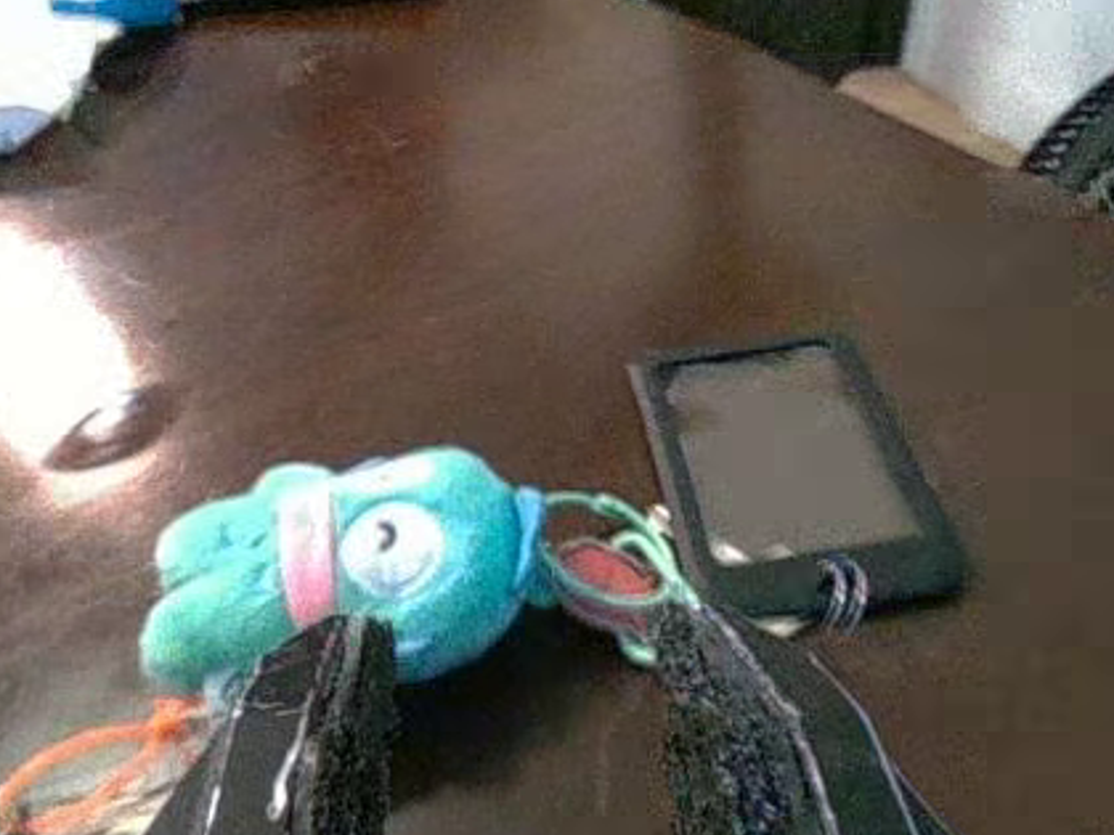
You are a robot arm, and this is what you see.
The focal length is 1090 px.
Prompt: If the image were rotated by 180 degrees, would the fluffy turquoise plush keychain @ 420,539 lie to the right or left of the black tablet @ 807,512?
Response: Right

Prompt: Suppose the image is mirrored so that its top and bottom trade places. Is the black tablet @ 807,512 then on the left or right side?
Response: Right

